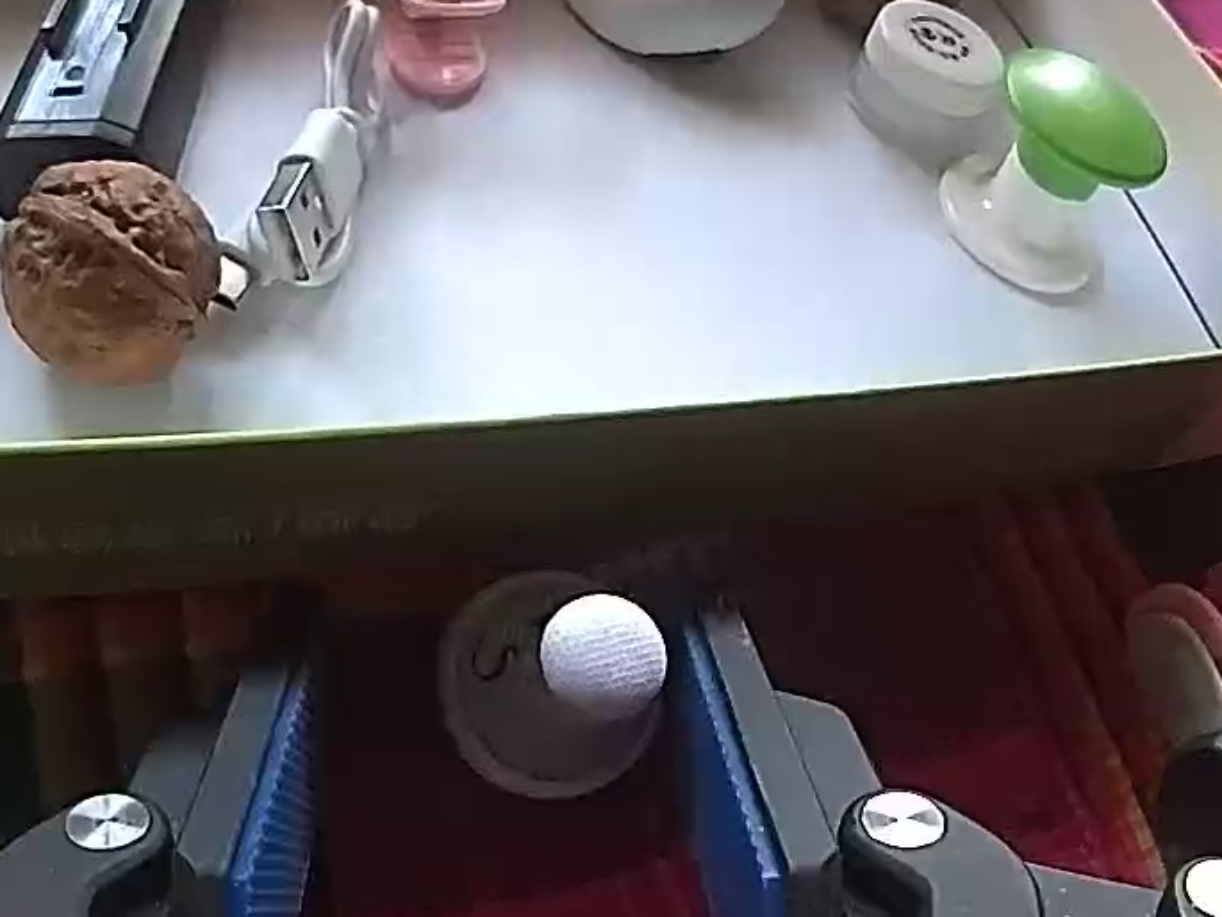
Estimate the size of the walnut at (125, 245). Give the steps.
Physical size ≈ 2.8 cm
Edge pixels: (37, 357), (176, 182)
Apparent size = √((176 − 37)² + (357 − 182)²) = 223 px
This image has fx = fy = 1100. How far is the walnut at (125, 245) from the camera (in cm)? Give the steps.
Distance = focal length × physical size / apparent size = 1100 × 2.8 / 223 = 13.8 cm
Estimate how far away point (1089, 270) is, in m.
0.18
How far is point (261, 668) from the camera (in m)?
0.10
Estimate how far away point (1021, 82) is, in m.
0.17
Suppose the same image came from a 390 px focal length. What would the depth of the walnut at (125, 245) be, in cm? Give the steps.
Distance = focal length × physical size / apparent size = 390 × 2.8 / 223 = 4.9 cm
